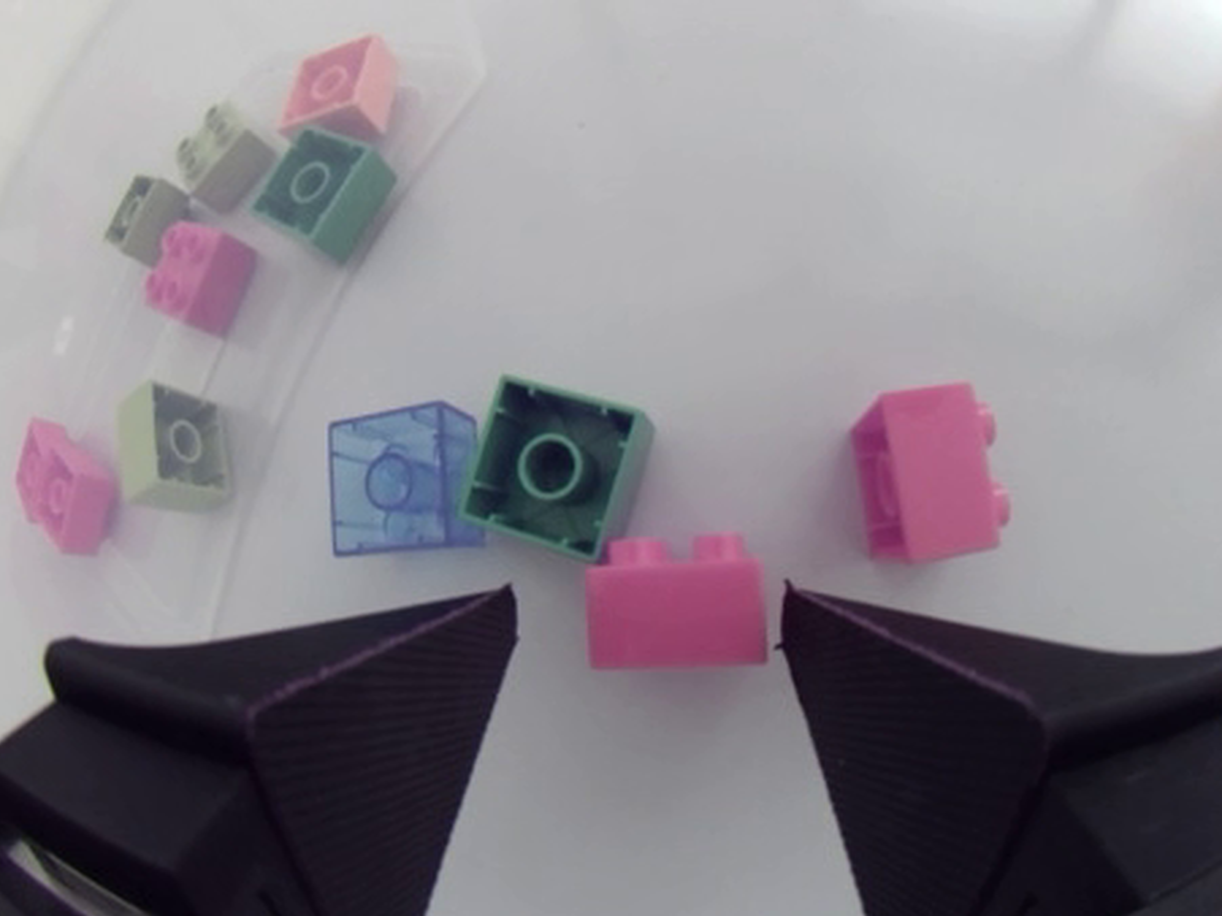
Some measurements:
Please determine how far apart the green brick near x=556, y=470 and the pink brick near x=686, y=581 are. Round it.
roughly 4 centimeters

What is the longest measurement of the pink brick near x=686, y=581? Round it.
roughly 3 centimeters

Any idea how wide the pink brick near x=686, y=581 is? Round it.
roughly 2 centimeters

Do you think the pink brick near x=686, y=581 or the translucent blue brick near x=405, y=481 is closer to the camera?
the pink brick

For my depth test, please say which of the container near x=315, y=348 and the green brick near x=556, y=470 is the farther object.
the container

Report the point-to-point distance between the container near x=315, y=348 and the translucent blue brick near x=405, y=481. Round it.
roughly 7 centimeters

